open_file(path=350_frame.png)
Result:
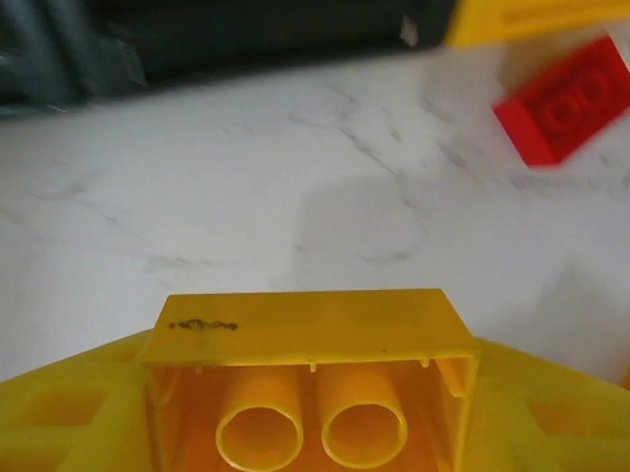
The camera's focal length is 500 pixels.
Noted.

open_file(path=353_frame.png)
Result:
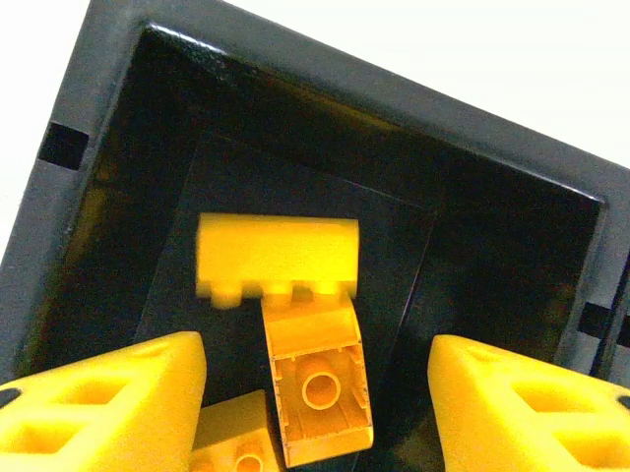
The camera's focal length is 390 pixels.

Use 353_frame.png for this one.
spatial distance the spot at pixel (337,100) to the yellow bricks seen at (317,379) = 9 cm
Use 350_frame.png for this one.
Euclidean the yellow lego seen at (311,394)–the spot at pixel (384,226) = 13 cm
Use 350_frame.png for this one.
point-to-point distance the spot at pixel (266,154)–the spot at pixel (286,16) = 6 cm
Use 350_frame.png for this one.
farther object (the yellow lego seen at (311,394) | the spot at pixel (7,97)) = the spot at pixel (7,97)
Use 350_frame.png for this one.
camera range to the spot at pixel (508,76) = 21 cm
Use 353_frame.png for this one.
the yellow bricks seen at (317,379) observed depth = 13 cm
